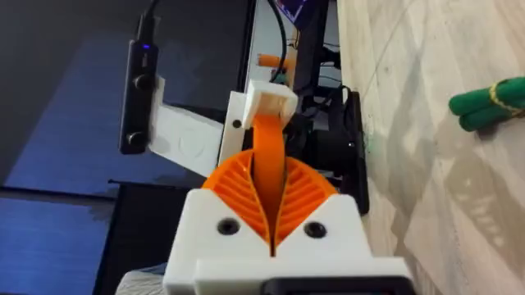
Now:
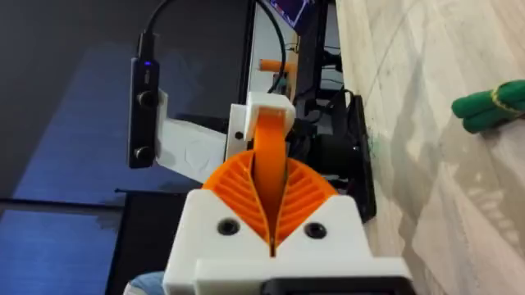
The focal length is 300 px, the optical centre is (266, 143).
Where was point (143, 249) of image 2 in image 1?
[135, 241]
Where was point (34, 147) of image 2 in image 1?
[27, 135]
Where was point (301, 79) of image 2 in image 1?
[299, 75]
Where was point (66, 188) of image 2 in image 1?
[59, 178]
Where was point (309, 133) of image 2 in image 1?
[305, 128]
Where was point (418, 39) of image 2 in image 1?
[418, 36]
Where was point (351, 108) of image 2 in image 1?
[348, 105]
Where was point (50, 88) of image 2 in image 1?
[45, 76]
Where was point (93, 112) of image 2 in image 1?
[89, 102]
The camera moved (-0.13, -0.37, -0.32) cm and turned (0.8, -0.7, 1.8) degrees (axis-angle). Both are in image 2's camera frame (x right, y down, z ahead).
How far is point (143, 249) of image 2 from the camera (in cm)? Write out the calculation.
In image 1: (135, 241)
Lens distortion: small
With the camera's turn undone = (135, 241) rotated by (-0.8, 0.7, -1.8) degrees = (142, 249)
Disparity in x = 142 - 143 = -1 px, too small to triangulate
Depth ≈ 165.2 cm
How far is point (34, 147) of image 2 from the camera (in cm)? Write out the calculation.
In image 1: (27, 135)
Lens distortion: small
With the camera's turn undone = (27, 135) rotated by (-0.8, 0.7, -1.8) degrees = (33, 147)
Disparity in x = 33 - 34 = -1 px, too small to triangulate
Depth ≈ 207.4 cm
